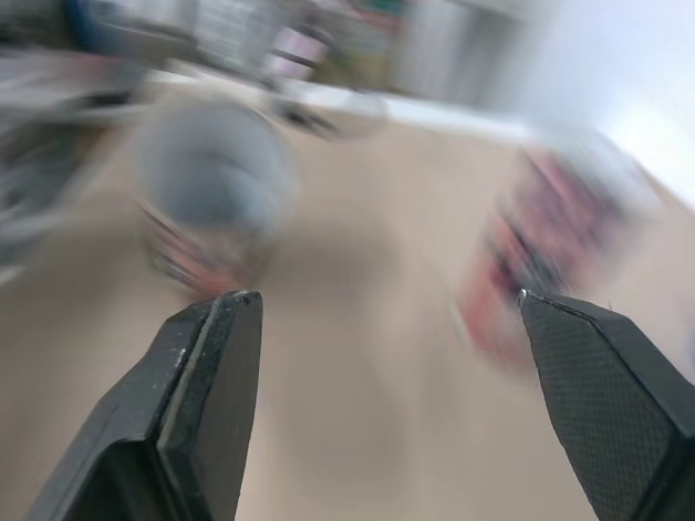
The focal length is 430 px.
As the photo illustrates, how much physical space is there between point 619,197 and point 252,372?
23.0 centimetres

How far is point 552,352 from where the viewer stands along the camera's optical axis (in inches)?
3.56

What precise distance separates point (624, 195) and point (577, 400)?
0.20 meters

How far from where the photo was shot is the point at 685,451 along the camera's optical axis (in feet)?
0.18

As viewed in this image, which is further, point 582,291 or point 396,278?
point 396,278

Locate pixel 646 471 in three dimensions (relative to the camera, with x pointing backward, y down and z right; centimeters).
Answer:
(-6.1, 3.0, 4.3)

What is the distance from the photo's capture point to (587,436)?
7.6 cm

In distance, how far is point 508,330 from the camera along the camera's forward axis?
0.29 m

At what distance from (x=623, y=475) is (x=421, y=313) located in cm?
27.2

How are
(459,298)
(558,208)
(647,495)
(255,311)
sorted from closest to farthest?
(647,495) → (255,311) → (558,208) → (459,298)

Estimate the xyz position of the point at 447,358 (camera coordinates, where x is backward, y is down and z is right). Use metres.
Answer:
(-0.307, 0.070, 0.071)

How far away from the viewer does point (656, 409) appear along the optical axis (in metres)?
0.06

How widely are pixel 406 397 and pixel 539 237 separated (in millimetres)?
131

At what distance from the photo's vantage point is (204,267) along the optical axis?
277 millimetres

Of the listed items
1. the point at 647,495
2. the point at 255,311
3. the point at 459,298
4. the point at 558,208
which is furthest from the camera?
the point at 459,298

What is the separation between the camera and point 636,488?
0.06 metres

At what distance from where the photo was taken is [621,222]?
232 mm

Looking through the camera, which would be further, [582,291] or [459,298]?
[459,298]

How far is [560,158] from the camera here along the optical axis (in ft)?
0.83

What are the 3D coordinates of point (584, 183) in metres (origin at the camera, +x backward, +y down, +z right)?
(-0.243, -0.044, 0.134)

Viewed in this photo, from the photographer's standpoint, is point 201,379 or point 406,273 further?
point 406,273
